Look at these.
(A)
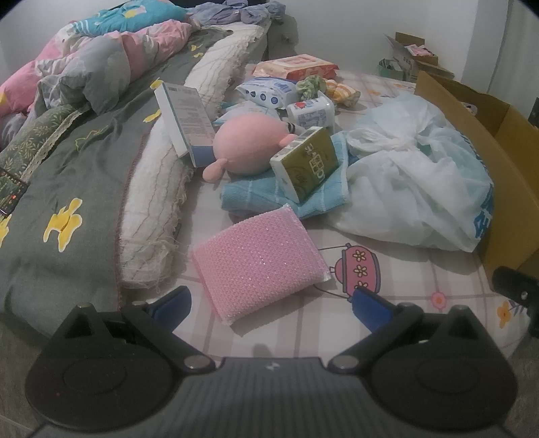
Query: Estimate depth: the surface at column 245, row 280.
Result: ~0.22 m
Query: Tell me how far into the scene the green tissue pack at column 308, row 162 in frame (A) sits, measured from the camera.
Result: ~0.26 m
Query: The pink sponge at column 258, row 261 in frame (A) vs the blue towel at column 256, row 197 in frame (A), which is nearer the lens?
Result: the pink sponge
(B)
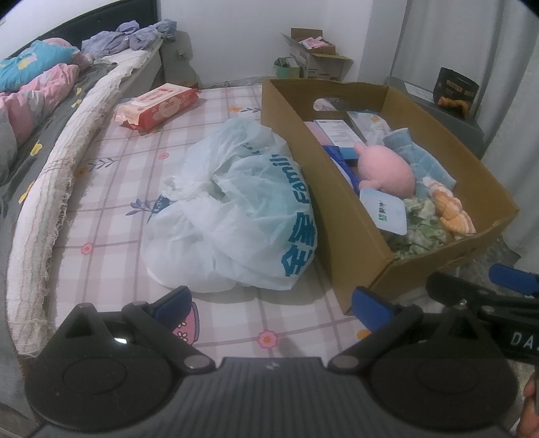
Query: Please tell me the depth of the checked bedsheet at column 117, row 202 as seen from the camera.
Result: ~0.35 m
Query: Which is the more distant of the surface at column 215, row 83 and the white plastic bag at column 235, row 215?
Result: the surface at column 215, row 83
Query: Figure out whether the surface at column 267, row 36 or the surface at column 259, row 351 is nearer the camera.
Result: the surface at column 259, row 351
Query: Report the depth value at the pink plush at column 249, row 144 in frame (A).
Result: ~0.27 m
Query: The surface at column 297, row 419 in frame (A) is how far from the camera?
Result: ~0.04 m
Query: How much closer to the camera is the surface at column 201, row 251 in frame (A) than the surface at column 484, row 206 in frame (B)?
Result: 0.06 m
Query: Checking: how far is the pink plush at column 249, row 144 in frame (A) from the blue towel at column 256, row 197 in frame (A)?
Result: ~0.06 m
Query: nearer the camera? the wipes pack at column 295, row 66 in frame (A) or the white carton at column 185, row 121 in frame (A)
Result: the white carton
